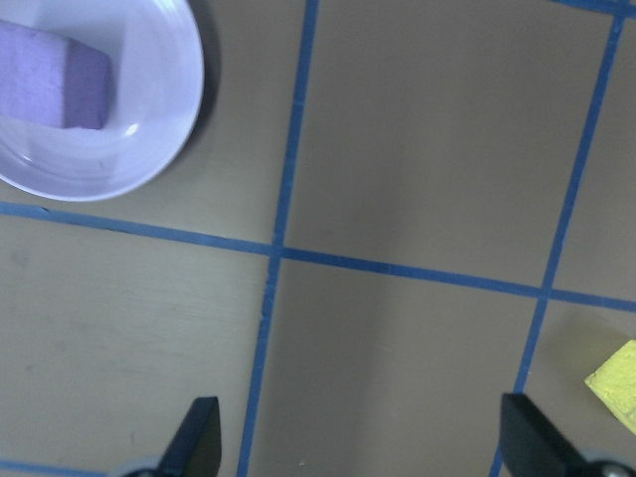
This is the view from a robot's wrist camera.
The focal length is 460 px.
point (295,256) further from lens than the purple block seen at (50,75)
Yes.
How do point (162,440) and point (156,31) compare, which is closer to the camera?
It's point (156,31).
Determine whether point (514,329) is positioned at a distance of less than 0.6 metres from the camera.
Yes.
From the camera's point of view, is point (357,288) more than 0.9 metres away?
No.
Measure the straight-line distance from the purple block seen at (50,75) to point (156,31). Report lengths in m. Round it.
It's about 0.09 metres.
Depth reading at point (610,317), in m? Round it.
Somewhere near 0.42 metres.
